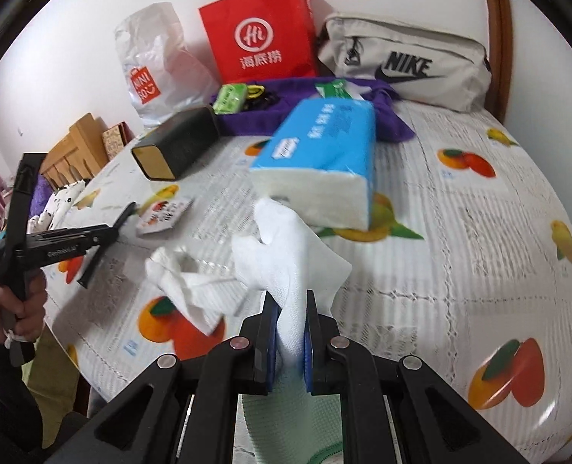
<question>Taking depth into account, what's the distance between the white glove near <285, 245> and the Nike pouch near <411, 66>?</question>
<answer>approximately 43.3 centimetres</answer>
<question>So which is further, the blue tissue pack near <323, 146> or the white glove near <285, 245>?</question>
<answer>the blue tissue pack</answer>
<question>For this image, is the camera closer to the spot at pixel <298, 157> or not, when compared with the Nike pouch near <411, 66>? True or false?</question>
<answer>true</answer>
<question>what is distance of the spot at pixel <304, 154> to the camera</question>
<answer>approximately 16.4 centimetres</answer>
